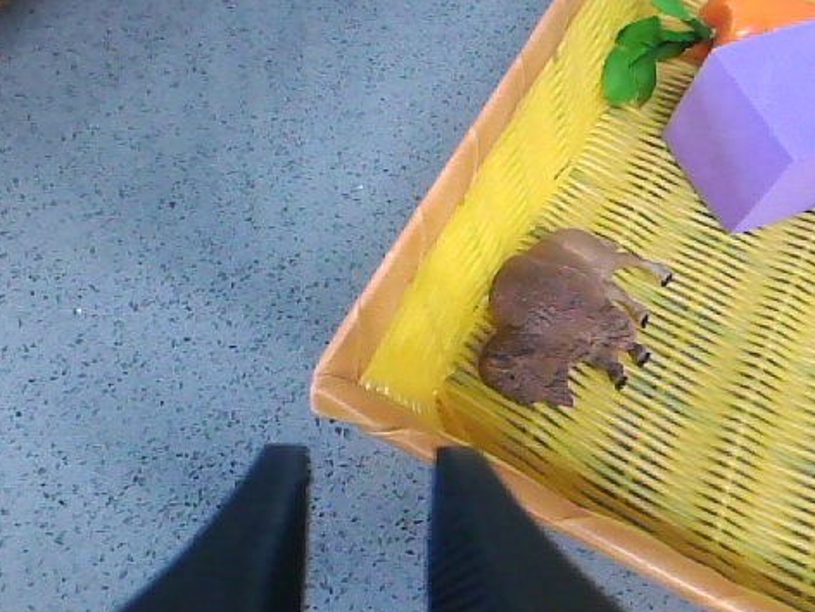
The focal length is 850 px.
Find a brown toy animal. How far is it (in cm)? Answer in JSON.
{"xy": [568, 318], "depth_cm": 31.2}
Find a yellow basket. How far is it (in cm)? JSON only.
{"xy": [410, 256], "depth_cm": 28.1}
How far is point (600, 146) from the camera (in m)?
0.395
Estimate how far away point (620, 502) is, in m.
0.307
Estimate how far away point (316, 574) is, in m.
0.300
